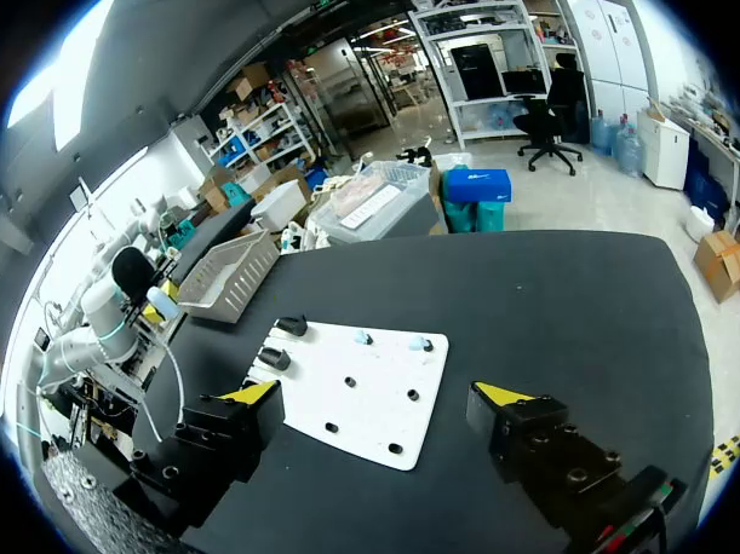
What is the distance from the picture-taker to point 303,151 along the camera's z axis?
3.393 metres

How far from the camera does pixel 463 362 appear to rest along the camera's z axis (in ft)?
0.843

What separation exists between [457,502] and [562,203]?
190.7 cm

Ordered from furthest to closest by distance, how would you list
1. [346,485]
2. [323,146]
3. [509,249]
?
1. [323,146]
2. [509,249]
3. [346,485]

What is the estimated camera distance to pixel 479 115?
233.7cm

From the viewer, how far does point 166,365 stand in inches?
20.97

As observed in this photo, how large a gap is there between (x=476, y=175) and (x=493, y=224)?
0.267 metres

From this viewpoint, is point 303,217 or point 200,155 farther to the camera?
point 200,155

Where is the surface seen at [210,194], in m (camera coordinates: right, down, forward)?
(-2.208, -1.178, 2.909)

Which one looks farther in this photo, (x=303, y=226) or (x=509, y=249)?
(x=303, y=226)

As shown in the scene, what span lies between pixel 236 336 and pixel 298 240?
676 millimetres

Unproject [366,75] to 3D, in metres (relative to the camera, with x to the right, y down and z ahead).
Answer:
(-0.103, -4.153, 4.040)

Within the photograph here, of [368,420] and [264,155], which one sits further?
[264,155]

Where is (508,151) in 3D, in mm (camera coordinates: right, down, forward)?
(1427, -1340, 2164)

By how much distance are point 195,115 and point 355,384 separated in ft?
19.568

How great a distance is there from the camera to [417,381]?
25.6 cm

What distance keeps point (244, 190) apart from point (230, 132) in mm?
1723

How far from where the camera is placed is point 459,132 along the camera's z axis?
250.4 centimetres

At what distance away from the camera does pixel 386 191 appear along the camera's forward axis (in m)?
0.863

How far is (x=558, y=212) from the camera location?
4.384 feet

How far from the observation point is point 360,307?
14.98 inches

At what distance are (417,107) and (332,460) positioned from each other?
5.360m

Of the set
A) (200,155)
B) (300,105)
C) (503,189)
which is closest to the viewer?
(503,189)
